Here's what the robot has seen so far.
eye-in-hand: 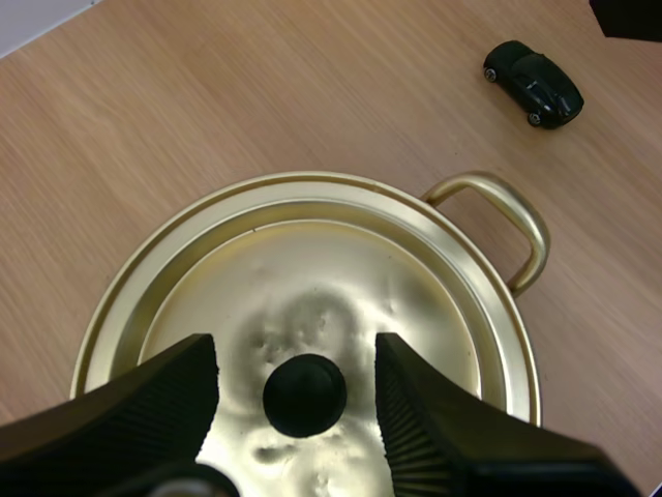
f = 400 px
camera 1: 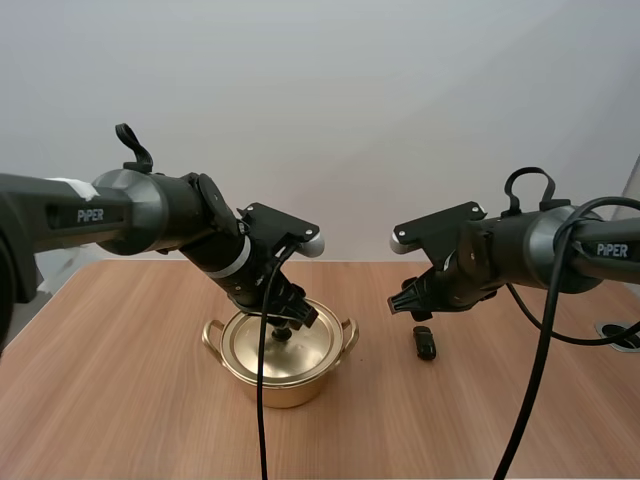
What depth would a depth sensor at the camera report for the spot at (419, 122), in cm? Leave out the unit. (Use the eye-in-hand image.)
26.0
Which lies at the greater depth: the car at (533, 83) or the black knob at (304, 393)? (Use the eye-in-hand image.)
car
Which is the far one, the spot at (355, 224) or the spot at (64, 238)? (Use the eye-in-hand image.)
spot at (64, 238)
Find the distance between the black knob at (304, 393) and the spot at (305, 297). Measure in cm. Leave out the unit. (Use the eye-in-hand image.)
3.9
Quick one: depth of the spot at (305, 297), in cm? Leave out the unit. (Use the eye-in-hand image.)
16.0
